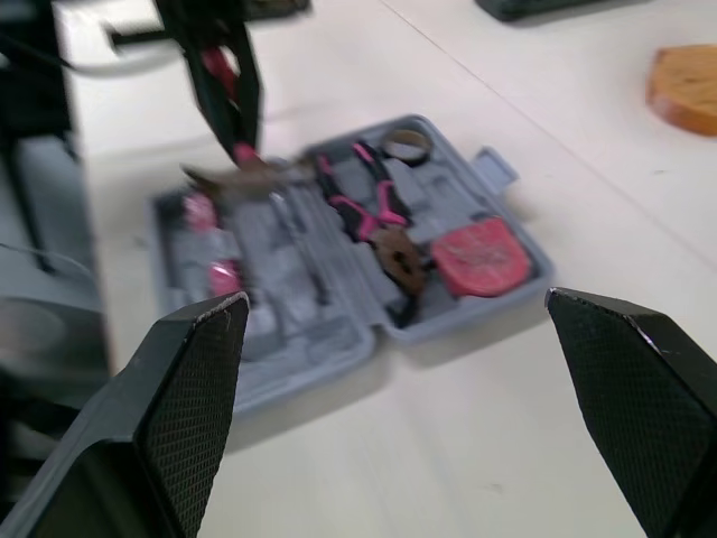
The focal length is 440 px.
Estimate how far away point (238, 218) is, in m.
0.341
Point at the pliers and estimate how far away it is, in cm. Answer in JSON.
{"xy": [382, 230], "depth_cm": 32.1}
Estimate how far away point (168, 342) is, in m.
0.070
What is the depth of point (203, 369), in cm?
7.4
